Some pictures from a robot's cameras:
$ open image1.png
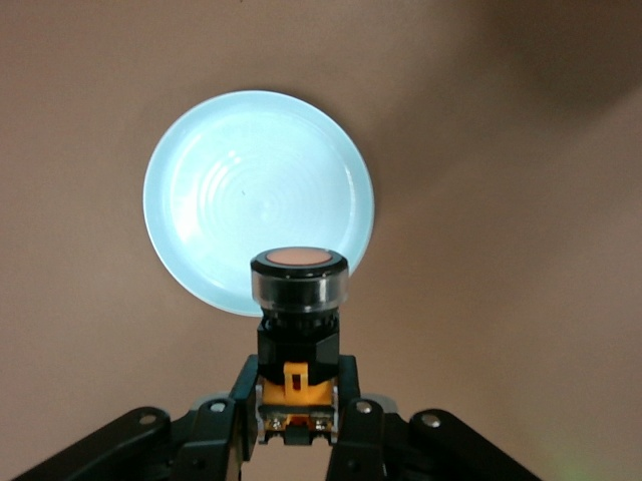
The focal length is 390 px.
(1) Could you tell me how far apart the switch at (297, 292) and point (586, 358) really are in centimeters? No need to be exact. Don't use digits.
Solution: Forty centimetres
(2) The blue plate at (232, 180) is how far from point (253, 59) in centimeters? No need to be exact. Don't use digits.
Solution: Ten centimetres
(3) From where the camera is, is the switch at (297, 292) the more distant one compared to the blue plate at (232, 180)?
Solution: No
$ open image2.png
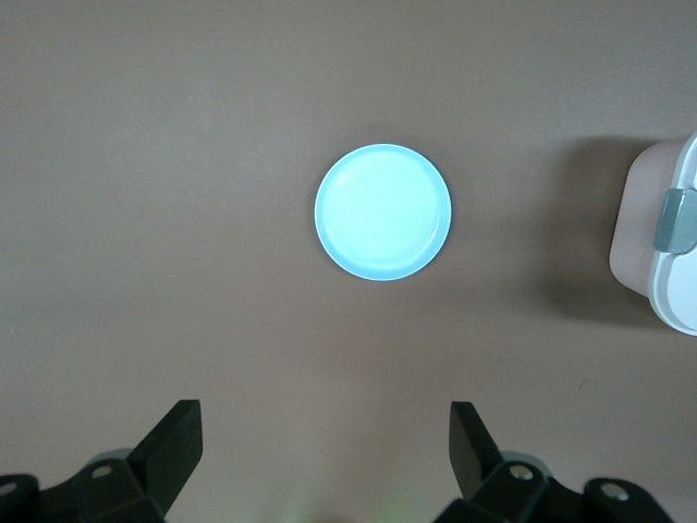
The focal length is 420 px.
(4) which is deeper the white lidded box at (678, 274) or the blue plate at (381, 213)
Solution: The blue plate
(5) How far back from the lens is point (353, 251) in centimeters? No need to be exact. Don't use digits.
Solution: Sixty centimetres
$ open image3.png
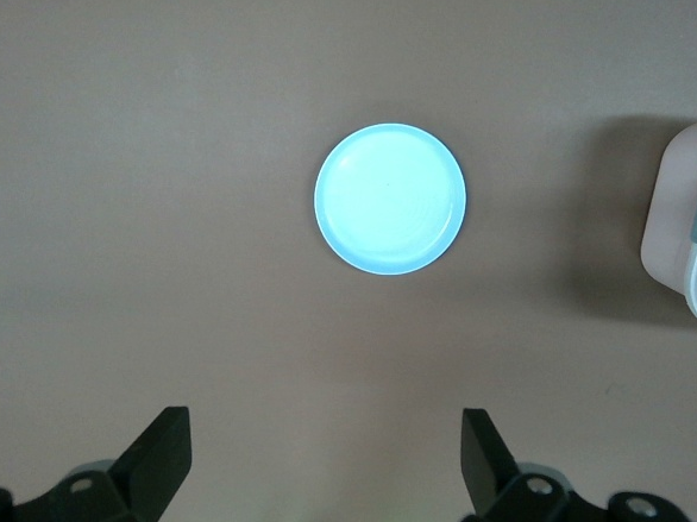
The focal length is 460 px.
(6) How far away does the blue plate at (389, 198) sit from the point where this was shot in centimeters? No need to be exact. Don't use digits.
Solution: Fifty-eight centimetres
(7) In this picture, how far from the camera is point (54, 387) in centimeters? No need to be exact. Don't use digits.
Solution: Sixty-seven centimetres
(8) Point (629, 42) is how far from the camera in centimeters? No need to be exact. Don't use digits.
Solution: Fifty-three centimetres
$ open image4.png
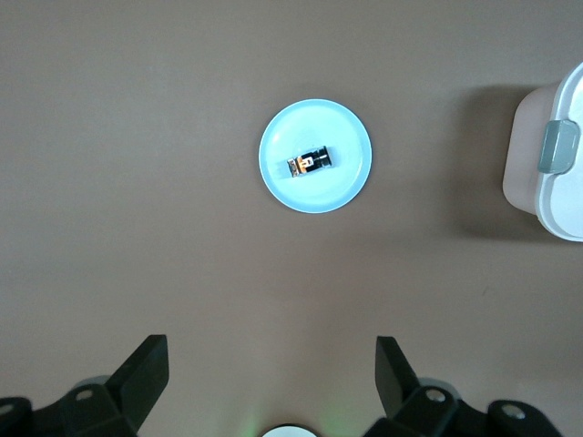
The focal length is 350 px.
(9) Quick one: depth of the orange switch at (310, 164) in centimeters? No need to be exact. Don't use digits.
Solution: Fifty-six centimetres
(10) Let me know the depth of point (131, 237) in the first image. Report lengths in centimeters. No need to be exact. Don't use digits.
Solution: Thirty-three centimetres
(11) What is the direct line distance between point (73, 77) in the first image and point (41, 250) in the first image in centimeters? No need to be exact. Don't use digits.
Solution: Fifteen centimetres
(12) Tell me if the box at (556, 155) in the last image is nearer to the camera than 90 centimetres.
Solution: Yes
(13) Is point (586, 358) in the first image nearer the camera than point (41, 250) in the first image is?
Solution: No
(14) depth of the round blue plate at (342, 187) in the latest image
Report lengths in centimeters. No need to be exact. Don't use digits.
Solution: Sixty centimetres
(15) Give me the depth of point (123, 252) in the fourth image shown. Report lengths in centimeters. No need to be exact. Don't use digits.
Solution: Sixty-four centimetres
